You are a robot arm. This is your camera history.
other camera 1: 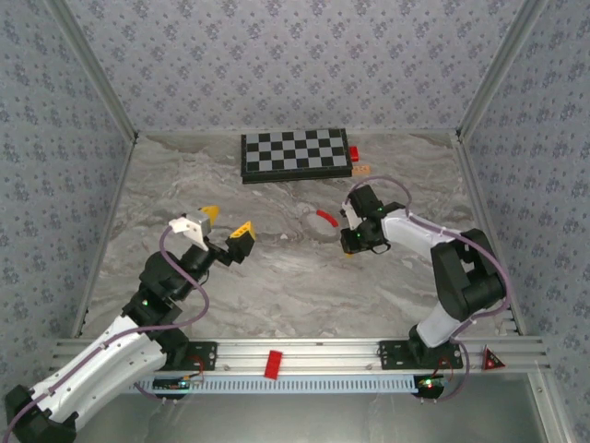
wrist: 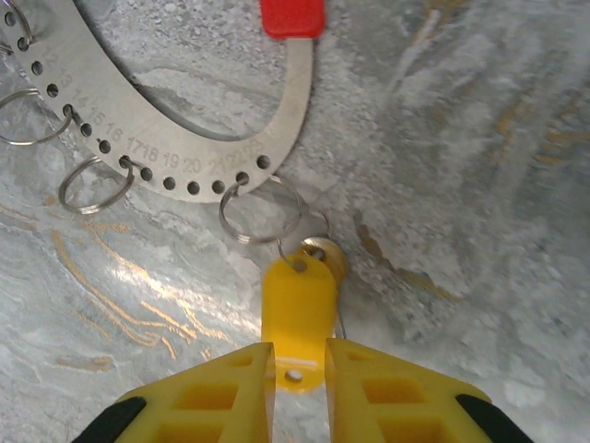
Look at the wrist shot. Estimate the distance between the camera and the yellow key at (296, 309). ~106 millimetres.
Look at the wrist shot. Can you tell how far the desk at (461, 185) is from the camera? ~100 millimetres.
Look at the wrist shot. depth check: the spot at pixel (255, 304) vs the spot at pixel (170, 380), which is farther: The spot at pixel (255, 304).
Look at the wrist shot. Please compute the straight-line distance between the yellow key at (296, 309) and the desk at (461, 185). ~59 millimetres.
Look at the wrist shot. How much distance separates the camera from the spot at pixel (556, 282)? ~100 millimetres.
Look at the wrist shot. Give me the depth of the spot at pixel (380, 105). ~100 millimetres.
